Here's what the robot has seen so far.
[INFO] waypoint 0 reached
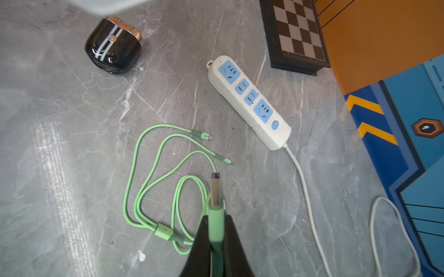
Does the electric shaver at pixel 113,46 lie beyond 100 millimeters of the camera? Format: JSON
{"result": true}
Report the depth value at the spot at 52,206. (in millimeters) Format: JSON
{"result_mm": 177}
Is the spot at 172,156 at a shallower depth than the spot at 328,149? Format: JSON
{"result": true}
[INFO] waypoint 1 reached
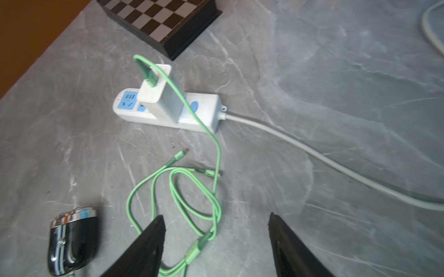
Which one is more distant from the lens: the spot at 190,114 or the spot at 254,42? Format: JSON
{"result": "spot at 254,42"}
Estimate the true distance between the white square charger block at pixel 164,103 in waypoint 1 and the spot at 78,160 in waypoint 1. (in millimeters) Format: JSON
{"result_mm": 220}
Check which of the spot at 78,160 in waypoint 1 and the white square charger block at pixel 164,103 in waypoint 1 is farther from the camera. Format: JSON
{"result": "spot at 78,160 in waypoint 1"}
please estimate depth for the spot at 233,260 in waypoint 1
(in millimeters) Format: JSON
{"result_mm": 182}
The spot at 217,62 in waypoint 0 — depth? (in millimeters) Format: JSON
{"result_mm": 270}
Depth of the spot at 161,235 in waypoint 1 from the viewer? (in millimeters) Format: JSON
{"result_mm": 89}
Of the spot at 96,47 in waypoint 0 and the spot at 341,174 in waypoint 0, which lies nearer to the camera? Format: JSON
{"result": "spot at 96,47 in waypoint 0"}
